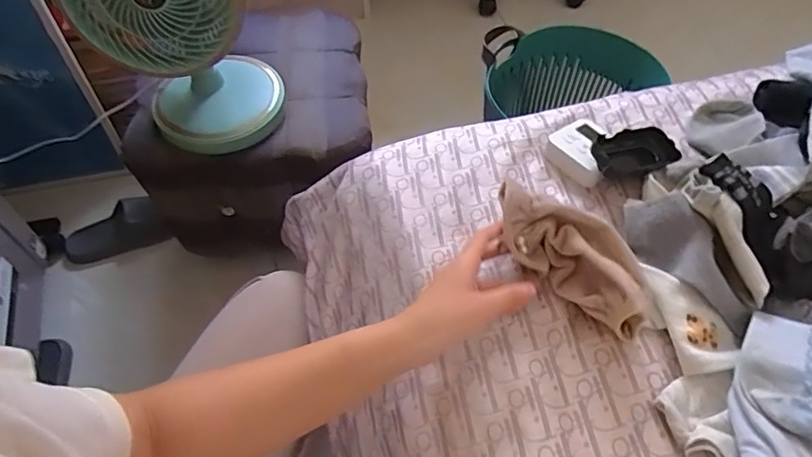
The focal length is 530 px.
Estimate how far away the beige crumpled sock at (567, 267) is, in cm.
48.9
